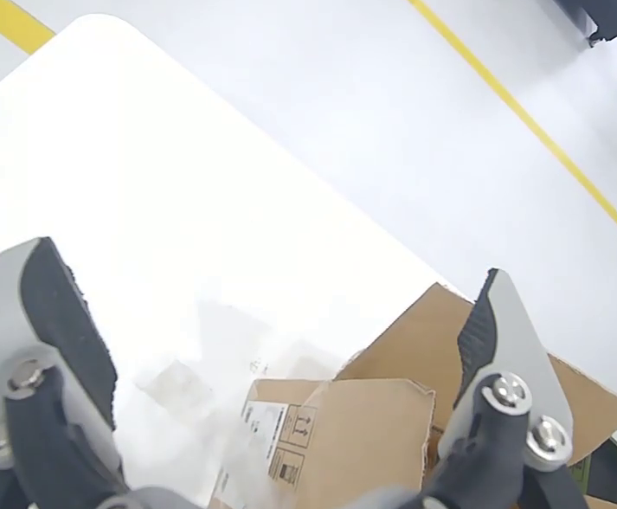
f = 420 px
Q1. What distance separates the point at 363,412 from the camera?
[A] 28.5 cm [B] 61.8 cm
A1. [A] 28.5 cm

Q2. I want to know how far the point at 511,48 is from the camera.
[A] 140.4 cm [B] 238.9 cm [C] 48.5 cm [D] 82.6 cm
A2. [B] 238.9 cm

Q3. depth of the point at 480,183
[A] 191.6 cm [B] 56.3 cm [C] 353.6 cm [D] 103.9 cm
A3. [A] 191.6 cm

